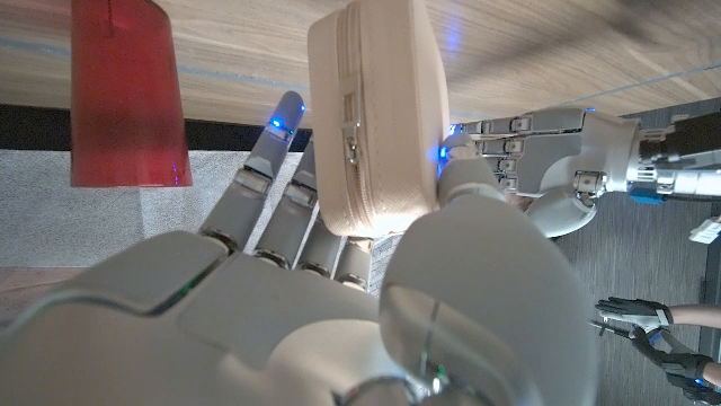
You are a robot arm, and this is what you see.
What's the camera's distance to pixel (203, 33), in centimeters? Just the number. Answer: 23.6
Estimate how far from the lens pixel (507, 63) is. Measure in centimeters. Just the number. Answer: 30.4
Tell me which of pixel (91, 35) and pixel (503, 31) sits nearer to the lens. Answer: pixel (91, 35)
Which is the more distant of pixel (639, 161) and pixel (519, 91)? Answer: pixel (519, 91)
